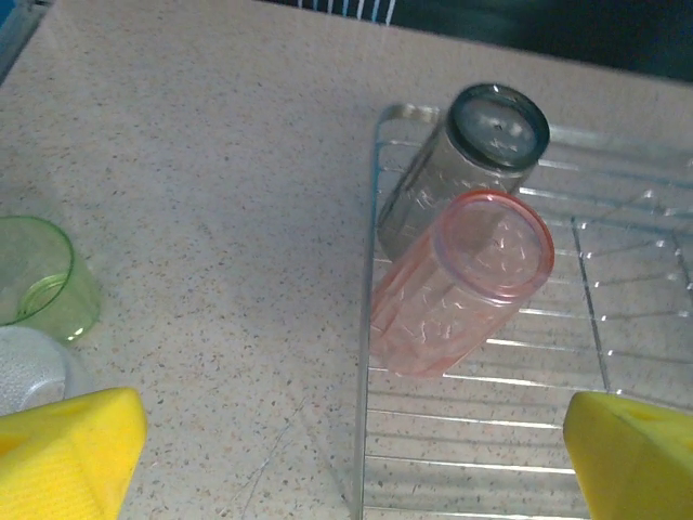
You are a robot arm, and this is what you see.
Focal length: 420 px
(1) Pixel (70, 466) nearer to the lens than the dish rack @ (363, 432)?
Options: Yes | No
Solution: Yes
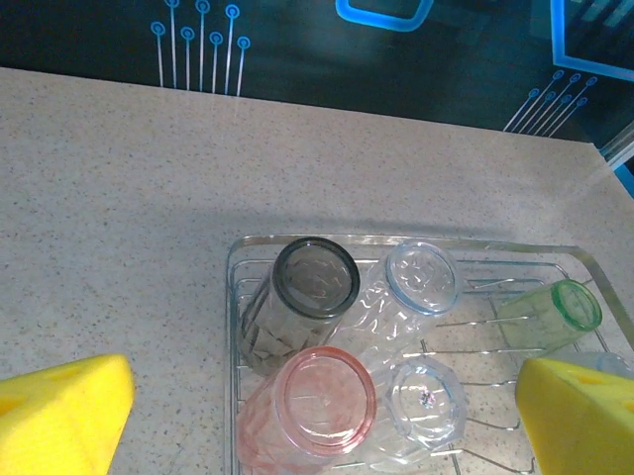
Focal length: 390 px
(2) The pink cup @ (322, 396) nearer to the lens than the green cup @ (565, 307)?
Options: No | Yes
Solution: Yes
